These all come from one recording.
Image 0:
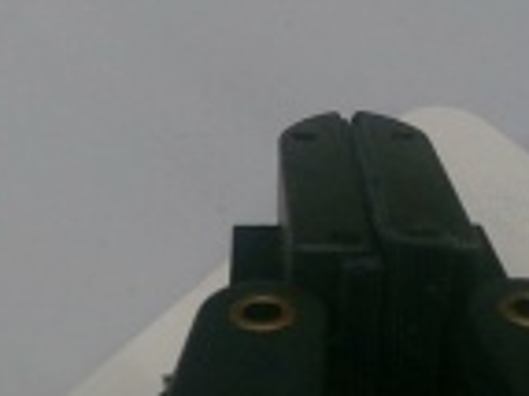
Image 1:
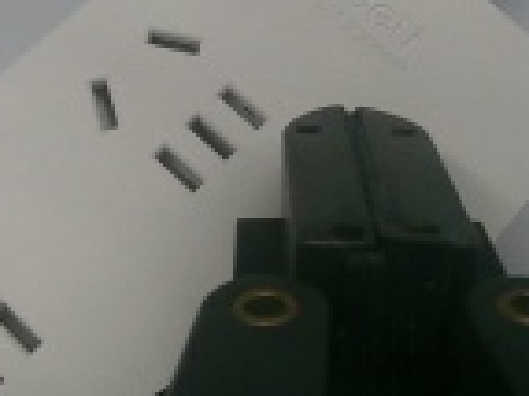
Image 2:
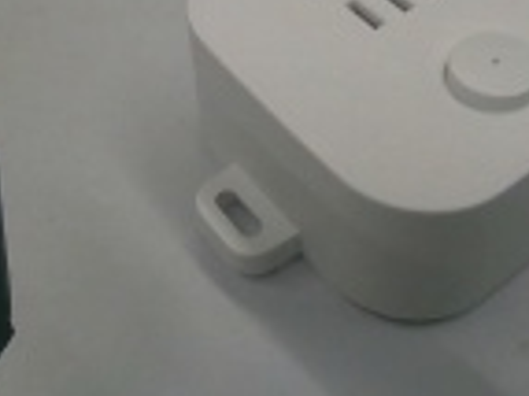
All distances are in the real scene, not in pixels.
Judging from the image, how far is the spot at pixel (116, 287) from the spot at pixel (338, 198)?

Looks like 4.6cm.

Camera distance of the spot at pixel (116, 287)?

Roughly 13.9cm from the viewpoint.

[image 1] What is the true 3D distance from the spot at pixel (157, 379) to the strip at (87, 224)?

Estimated: 2.2cm.

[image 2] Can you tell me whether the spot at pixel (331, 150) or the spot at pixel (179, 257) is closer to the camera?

The spot at pixel (331, 150) is in front.

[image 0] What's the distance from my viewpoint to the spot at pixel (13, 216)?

Approximately 21.8cm.

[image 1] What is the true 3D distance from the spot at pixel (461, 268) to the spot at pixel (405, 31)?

Best guess: 5.4cm.

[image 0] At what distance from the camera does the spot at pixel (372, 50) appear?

Roughly 24.2cm from the viewpoint.

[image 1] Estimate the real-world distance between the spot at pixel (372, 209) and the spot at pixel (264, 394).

2.5cm or so.

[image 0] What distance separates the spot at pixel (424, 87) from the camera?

It's about 23.5cm away.

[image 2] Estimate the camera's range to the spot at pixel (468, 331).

Maybe 13.1cm.

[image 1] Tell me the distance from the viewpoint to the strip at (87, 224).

It's 10.8cm away.

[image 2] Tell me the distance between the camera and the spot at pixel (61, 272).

Depth: 14.1cm.

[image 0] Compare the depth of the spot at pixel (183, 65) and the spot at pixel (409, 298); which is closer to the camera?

It's the spot at pixel (409, 298).

